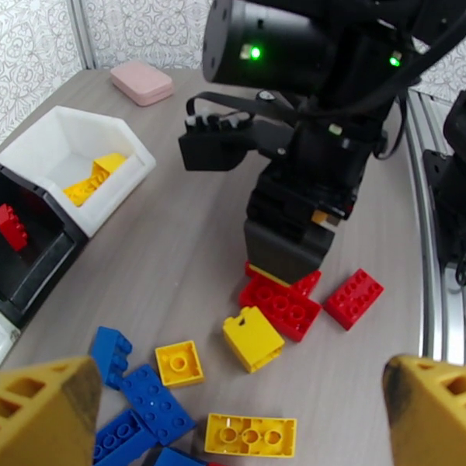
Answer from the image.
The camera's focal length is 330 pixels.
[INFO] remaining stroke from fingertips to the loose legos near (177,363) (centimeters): 10.0
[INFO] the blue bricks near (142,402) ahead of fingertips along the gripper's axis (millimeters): 66
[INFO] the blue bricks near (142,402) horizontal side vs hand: left
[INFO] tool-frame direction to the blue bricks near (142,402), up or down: down
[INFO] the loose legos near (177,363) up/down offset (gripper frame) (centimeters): down by 12.2
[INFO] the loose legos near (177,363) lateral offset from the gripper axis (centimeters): left by 4.7
